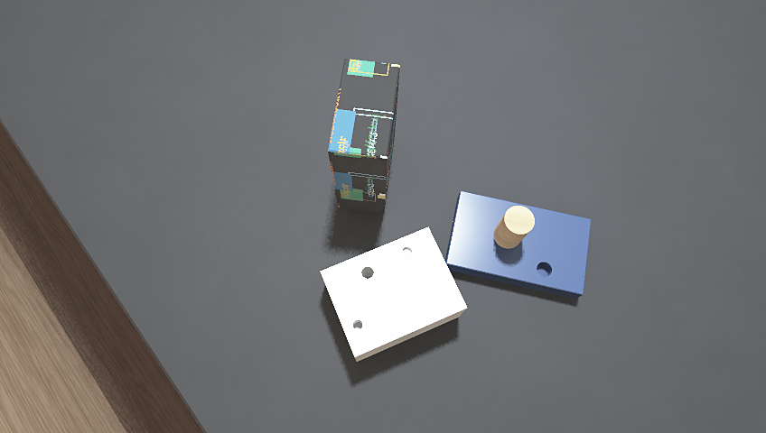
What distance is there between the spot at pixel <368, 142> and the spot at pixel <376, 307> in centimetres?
9.6 centimetres.

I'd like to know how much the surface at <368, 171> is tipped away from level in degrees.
90 degrees.

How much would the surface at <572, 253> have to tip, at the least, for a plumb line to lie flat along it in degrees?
90 degrees.

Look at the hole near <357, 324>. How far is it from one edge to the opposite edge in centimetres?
0.6 centimetres.

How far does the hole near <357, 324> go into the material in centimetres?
0.9 centimetres.

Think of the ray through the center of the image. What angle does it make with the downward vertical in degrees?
19 degrees.

